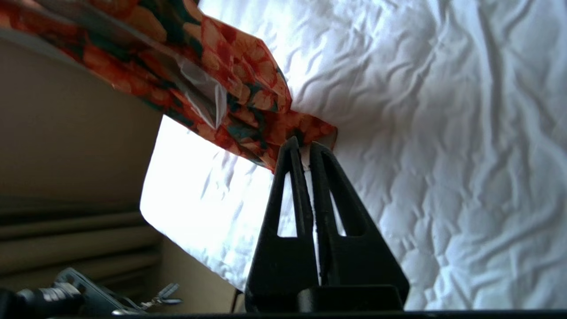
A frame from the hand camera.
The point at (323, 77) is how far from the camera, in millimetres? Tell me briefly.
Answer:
The depth of the point at (323, 77) is 654 millimetres.
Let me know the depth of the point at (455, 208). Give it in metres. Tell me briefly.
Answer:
The distance from the camera to the point at (455, 208) is 0.505 metres.
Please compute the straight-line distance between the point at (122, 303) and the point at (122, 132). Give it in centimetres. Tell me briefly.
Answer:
distance from the point at (122, 303) to the point at (122, 132) is roughly 122.5 centimetres
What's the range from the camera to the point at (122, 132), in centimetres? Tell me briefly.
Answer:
The camera is separated from the point at (122, 132) by 155.5 centimetres.
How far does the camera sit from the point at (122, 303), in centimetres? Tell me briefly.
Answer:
Relative to the camera, the point at (122, 303) sits at a depth of 56.5 centimetres.
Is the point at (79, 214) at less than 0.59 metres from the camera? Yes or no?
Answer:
No.
